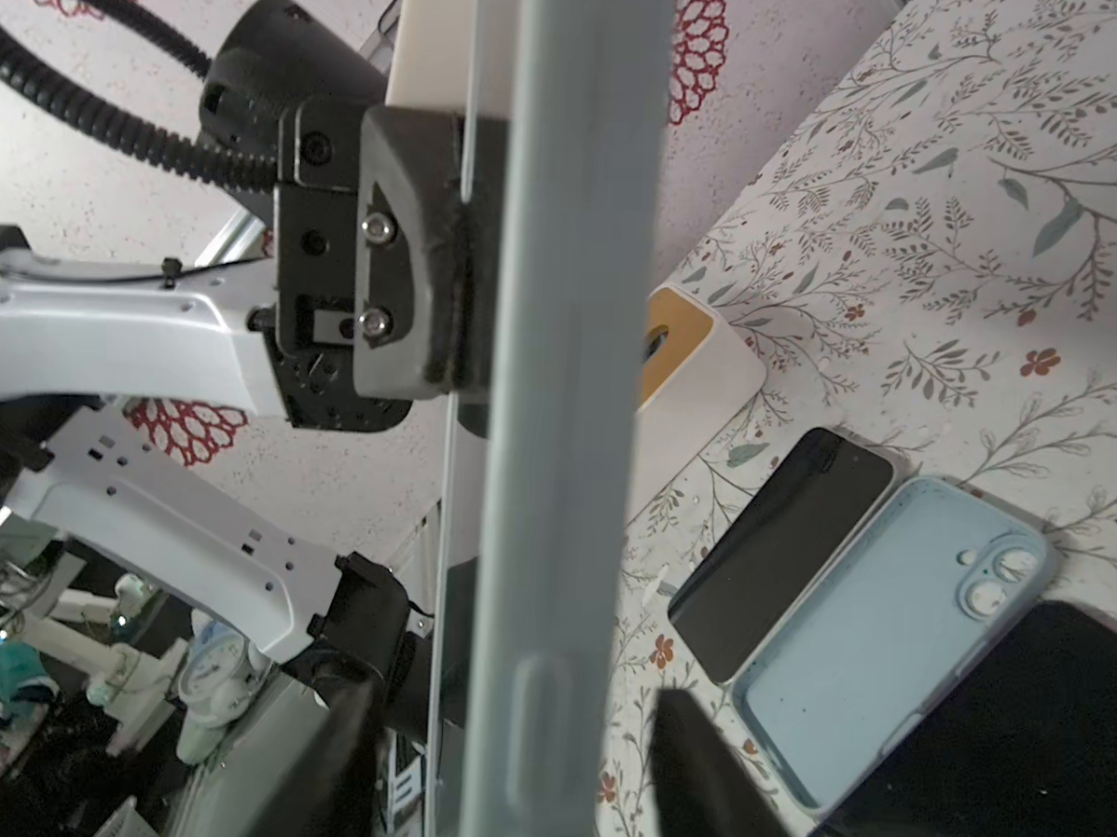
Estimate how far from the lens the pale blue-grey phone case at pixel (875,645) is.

293 millimeters

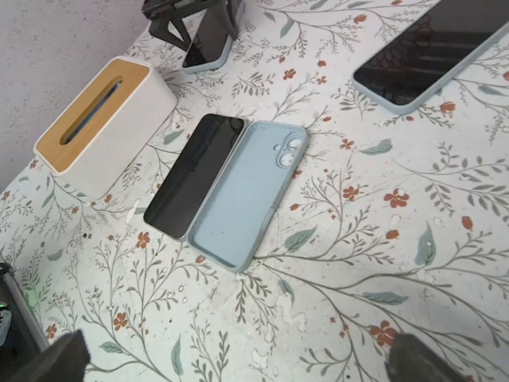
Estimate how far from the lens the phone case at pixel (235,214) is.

314 millimeters

